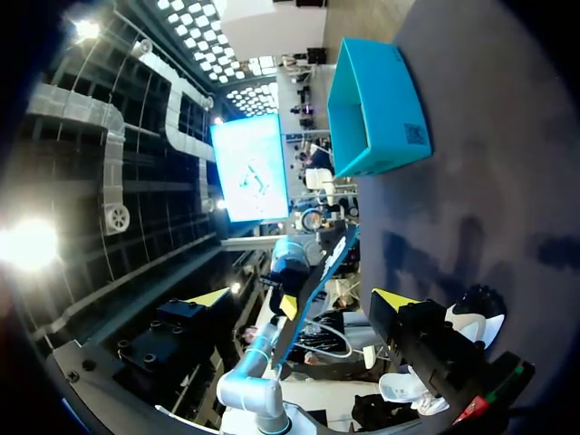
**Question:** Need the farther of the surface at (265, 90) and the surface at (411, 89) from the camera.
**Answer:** The surface at (265, 90)

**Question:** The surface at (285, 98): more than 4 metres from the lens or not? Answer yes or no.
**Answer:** Yes

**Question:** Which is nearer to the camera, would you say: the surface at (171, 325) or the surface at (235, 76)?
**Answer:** The surface at (171, 325)

